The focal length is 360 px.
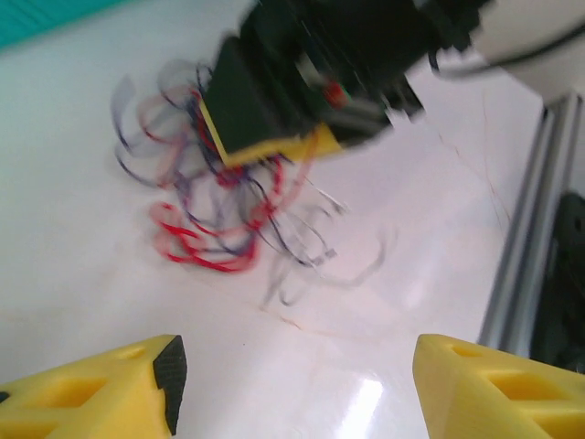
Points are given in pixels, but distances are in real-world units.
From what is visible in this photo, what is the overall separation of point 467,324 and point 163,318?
0.20 metres

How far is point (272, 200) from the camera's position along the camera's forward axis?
0.831 feet

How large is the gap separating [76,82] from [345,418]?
0.28 metres

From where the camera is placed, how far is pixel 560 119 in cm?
44.8

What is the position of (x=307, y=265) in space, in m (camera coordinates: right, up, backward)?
(0.010, -0.031, -0.238)

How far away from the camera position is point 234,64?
0.554 ft

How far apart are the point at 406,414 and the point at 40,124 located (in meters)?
0.29

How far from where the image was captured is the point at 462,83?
1.325ft

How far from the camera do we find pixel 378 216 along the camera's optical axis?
0.28 metres

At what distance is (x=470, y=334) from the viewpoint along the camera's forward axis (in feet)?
0.82

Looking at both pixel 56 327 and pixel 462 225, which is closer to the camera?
pixel 56 327

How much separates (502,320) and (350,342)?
127mm

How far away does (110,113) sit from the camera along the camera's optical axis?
246mm

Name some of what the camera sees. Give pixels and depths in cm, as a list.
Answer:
- frame post [521,265]: 29.9 cm

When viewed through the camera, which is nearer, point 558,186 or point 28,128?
point 28,128

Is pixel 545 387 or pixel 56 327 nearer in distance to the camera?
pixel 545 387

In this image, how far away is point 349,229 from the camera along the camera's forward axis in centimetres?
26.2

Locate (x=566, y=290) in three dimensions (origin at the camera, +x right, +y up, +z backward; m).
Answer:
(0.222, -0.058, -0.289)
